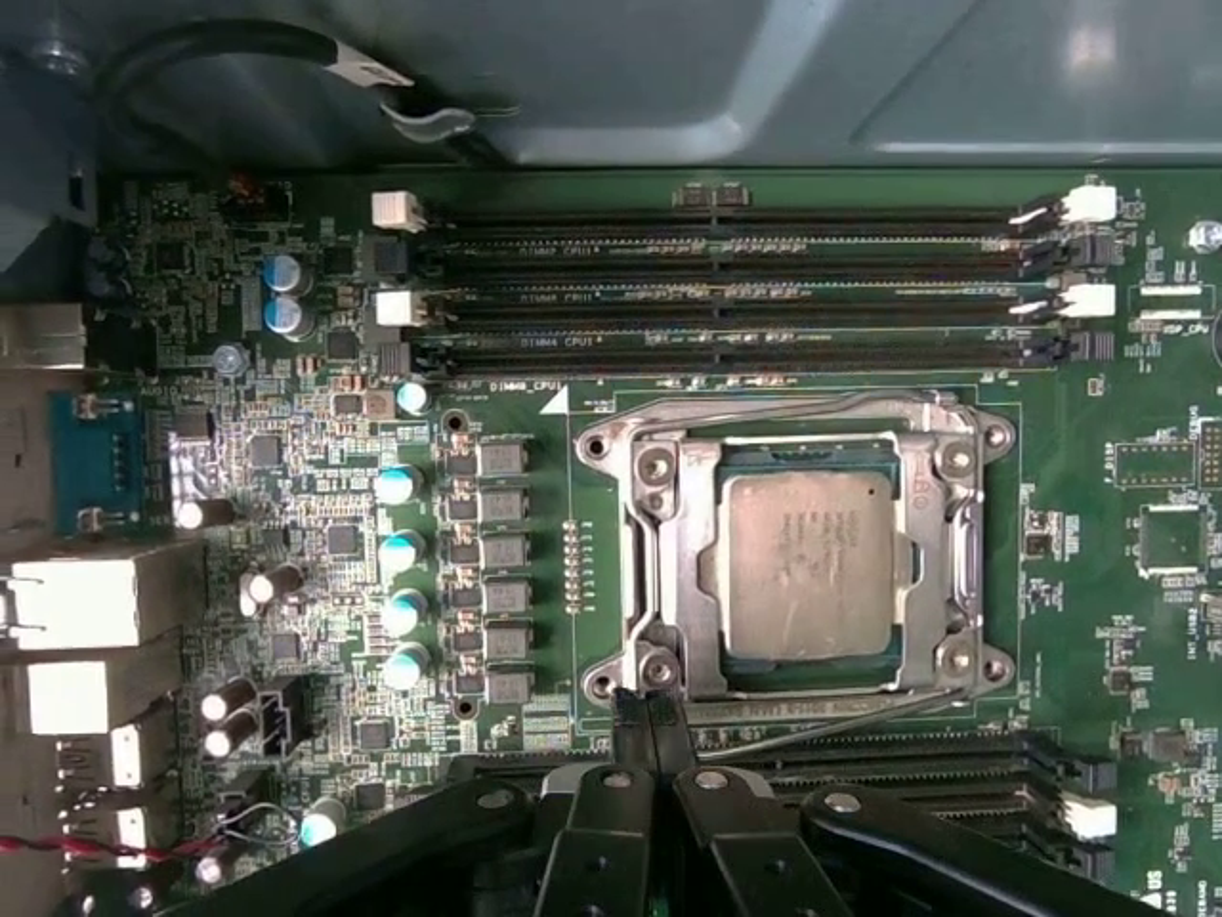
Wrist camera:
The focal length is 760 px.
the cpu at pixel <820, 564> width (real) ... 41 millimeters
